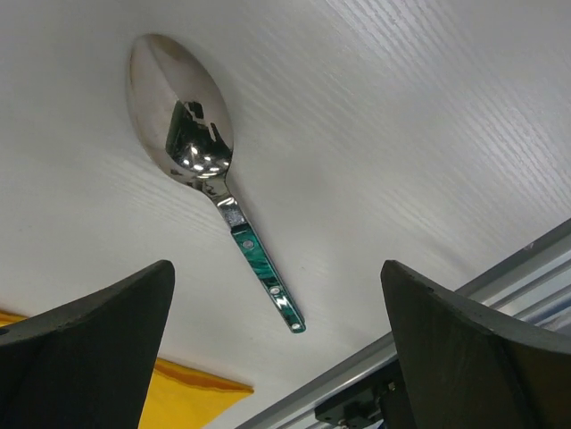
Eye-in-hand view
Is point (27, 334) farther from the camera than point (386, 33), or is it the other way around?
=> point (386, 33)
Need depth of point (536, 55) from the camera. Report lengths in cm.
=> ~15.5cm
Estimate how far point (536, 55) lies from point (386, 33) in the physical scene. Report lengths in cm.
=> ~7.1cm
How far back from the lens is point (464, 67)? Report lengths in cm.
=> ~15.5cm
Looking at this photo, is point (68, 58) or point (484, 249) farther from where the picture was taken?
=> point (484, 249)
